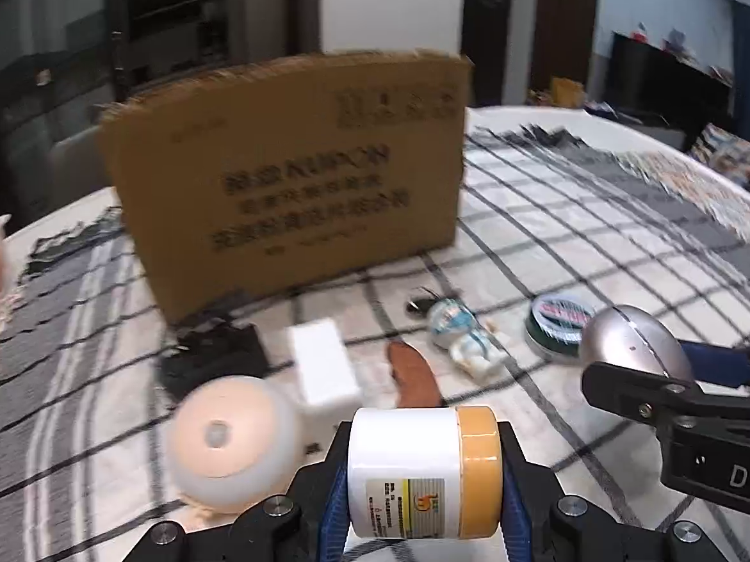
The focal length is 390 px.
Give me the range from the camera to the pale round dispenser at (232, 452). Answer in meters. Approximately 0.146 meters.
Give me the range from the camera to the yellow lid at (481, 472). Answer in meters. Approximately 0.094 meters.
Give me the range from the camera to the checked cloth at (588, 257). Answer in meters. Approximately 0.320 meters.
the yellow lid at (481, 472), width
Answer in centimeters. It measures about 1.0 centimeters.
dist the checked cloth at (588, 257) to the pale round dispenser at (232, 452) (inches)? Straight line: 12.1 inches.
